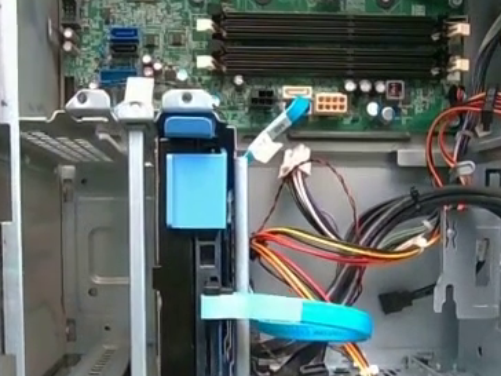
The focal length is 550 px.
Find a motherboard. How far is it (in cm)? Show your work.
Pixel: (260, 10)
Edge pixels: (62, 26), (454, 26)
Size in pixels = 454 - 62 = 392 px
True size ≈ 22.8 cm
Depth = focal length · true size / size in pixels = 550 · 22.8 / 392 = 32.0 cm
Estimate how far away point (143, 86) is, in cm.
26.9
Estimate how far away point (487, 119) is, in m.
0.296
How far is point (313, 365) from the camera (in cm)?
27.7
